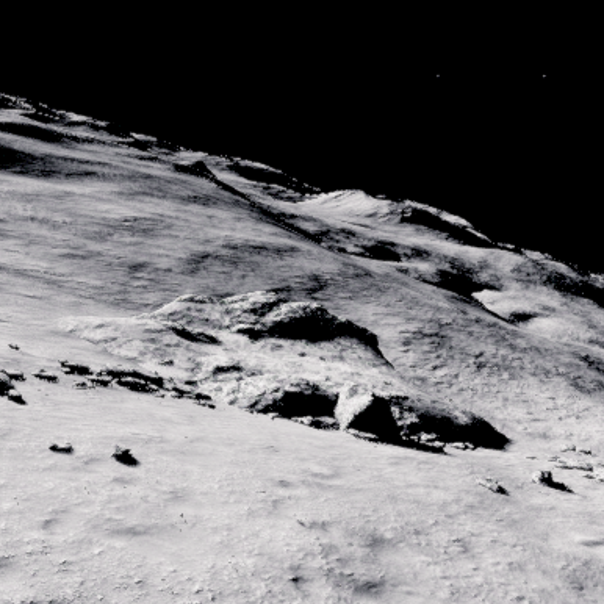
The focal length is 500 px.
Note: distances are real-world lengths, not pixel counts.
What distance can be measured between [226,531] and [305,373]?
73.7 ft

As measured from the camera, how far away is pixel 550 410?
48108 mm

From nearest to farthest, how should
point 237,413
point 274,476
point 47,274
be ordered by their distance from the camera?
point 274,476
point 237,413
point 47,274

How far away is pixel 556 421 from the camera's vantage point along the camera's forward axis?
145 ft

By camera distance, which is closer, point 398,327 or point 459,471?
point 459,471

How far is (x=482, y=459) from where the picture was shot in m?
21.5

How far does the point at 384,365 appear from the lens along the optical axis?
40824 mm

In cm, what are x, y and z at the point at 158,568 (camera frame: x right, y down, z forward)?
(-214, 401, 688)

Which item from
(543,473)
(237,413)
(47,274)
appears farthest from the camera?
(47,274)

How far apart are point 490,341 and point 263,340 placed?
46.7 metres

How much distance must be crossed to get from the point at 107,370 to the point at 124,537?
587 inches

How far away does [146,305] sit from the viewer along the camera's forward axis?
47.0 m

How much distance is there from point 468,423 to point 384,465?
51.9ft

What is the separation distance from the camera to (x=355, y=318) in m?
68.4

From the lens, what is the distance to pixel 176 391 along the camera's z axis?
2134 centimetres

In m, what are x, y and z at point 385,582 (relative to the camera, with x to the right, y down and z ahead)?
(1.44, 4.90, 8.37)

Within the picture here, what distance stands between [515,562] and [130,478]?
8.25m

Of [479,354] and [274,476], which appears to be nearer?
[274,476]

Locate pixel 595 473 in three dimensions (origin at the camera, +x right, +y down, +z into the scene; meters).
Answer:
(12.63, 7.61, 22.64)

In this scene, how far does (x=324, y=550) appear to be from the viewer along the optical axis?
8965 millimetres

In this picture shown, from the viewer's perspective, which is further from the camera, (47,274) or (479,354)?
(479,354)

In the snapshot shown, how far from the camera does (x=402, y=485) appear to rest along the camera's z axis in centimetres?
1380

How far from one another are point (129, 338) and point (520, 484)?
71.7 ft
